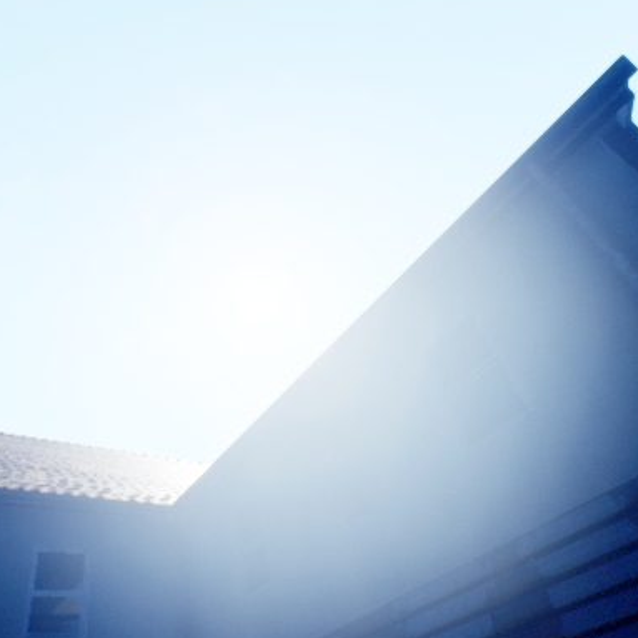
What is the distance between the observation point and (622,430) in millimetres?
4999

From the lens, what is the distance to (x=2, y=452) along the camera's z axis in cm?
1221

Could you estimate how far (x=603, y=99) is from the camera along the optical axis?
5.79 meters

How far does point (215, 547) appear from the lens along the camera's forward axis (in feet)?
32.1

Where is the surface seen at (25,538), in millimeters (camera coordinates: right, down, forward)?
(-5197, 3911, 9013)

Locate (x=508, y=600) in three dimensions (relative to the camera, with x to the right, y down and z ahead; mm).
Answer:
(1850, 2783, 5330)

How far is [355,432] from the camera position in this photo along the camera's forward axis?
7718mm

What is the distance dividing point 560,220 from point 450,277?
1.50 meters

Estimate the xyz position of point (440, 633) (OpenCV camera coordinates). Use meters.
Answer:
(1.29, 3.41, 5.78)

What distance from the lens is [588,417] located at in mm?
5259

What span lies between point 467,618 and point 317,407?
12.3 ft

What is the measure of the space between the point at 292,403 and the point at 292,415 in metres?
0.30

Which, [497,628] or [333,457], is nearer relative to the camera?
[497,628]

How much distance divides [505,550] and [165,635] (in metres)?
7.02

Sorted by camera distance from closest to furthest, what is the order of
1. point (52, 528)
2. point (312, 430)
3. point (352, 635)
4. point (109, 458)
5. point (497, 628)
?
point (497, 628) → point (352, 635) → point (312, 430) → point (52, 528) → point (109, 458)

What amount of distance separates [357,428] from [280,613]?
120 inches

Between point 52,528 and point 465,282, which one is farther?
point 52,528

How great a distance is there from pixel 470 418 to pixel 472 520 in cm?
1000

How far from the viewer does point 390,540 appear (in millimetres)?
6668

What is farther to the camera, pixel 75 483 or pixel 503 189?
pixel 75 483

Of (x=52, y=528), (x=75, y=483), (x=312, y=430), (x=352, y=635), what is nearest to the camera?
(x=352, y=635)

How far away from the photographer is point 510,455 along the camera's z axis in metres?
5.76

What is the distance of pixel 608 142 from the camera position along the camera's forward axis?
39.0ft
